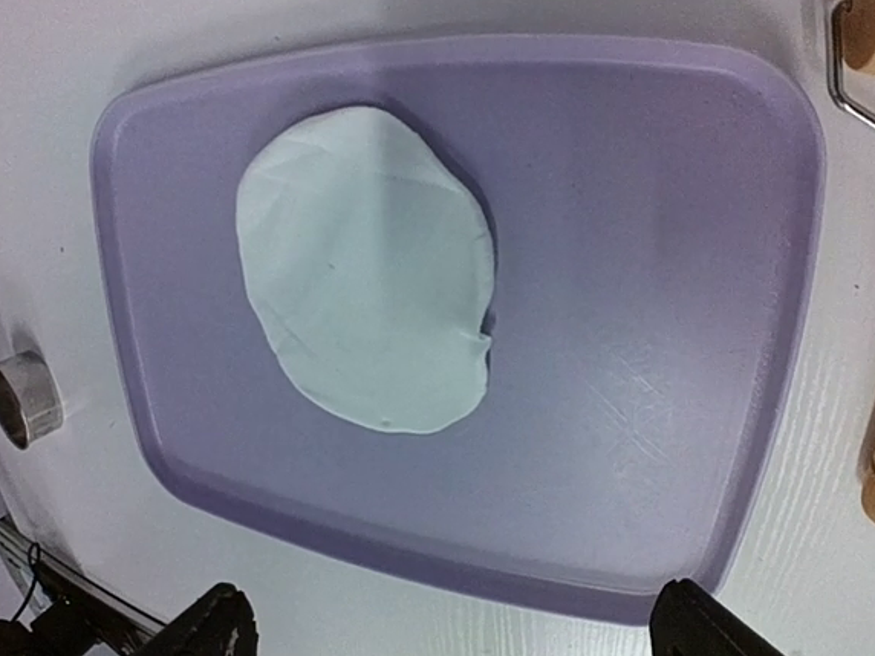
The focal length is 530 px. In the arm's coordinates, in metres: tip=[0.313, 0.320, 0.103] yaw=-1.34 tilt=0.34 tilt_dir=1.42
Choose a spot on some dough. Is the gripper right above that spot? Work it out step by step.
Dough: pixel (366, 246)
Going straight down, the gripper lands at: (555, 400)
Offset right in the image ~ -0.071 m
Offset up in the image ~ 0.053 m
Image right, in the arm's axes = (cos(yaw), sin(yaw)) = (cos(-1.34), sin(-1.34)) = (0.229, -0.973)
Image up, in the arm's axes = (-sin(yaw), cos(yaw)) = (0.973, 0.229)
Move = offset right * image right + offset up * image up = -0.071 * (0.229, -0.973) + 0.053 * (0.973, 0.229) = (0.035, 0.081) m
New position = tip + move = (0.313, 0.320) + (0.035, 0.081) = (0.348, 0.401) m
Distance to move = sqrt(0.035**2 + 0.081**2) = 0.088 m
Lined up (within 0.02 m)? 0.088 >= 0.02, so no
